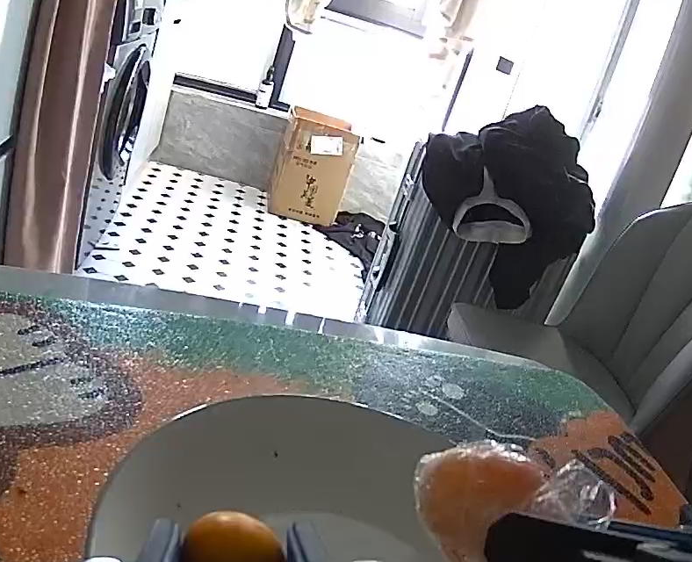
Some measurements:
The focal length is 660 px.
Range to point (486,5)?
211.1 cm

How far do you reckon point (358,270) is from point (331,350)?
205.4 cm

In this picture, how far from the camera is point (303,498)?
27.2 cm

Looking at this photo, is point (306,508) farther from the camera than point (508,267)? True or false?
False

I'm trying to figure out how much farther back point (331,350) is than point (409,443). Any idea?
12.5 cm

